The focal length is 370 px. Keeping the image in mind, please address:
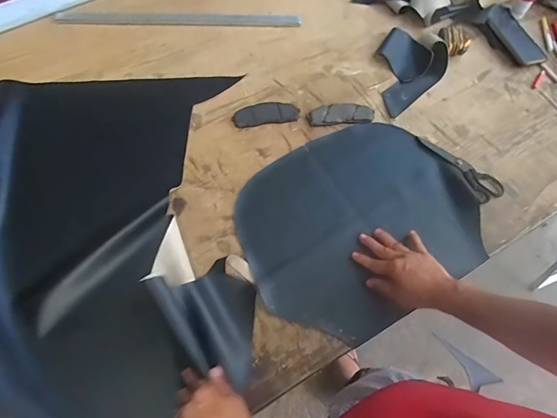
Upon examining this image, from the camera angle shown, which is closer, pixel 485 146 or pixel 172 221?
pixel 172 221

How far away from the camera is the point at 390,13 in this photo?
3.220 feet

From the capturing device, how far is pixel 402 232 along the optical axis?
2.287ft

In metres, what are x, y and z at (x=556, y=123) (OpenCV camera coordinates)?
(0.617, -0.191, 0.814)

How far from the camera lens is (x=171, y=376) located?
0.59m

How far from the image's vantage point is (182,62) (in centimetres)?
90.4

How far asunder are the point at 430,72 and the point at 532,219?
1.304ft

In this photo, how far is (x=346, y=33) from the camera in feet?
3.14

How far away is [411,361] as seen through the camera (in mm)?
1419

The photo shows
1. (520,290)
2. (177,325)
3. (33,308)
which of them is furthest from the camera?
(520,290)

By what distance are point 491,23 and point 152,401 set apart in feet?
3.71

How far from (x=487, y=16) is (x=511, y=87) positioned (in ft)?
0.77

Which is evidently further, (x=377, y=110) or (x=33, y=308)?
(x=377, y=110)

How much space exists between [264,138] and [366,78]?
11.98 inches

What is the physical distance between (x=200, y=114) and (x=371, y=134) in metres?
0.38

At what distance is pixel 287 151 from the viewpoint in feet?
2.58

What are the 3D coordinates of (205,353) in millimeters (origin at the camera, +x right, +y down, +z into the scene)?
(-105, 208, 528)

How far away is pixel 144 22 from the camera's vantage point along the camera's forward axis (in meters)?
0.96

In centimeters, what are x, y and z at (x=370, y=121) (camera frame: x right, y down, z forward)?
(20.3, -19.4, 80.9)

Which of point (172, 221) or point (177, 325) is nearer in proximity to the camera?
point (177, 325)

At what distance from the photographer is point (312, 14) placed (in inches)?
40.10

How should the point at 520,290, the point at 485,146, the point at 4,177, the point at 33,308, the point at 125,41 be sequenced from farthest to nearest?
the point at 520,290
the point at 125,41
the point at 485,146
the point at 4,177
the point at 33,308

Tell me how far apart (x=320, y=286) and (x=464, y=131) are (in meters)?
0.48
